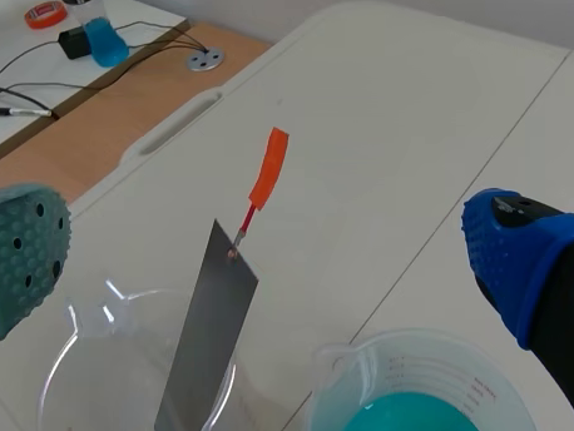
(1) How far off is the point at <30, 85> from whoever took this picture? Tell me briefly.
Solution: About 38 inches.
(2) The bottle at pixel <88, 15> — depth? Answer in a sentence.
Solution: It's 36 inches away.
(3) What's the camera's distance to the point at <532, 77>? Tell me briefly.
Solution: 17 inches, roughly.
(4) How far apart, point to point, are the bottle at pixel <88, 15> and the point at <30, 85>? Tell me briefly.
Solution: Somewhere around 7 inches.
(5) please estimate depth for the point at <233, 113>
Answer in a sentence.
Solution: The depth is 19 inches.
(6) Which object, the point at <112, 176> or the point at <384, 281>, has more distance to the camera? Answer in a sentence.
Solution: The farther one is the point at <112, 176>.
(7) What's the camera's distance to the point at <510, 318>? Tell me briefly.
Solution: Approximately 4 inches.
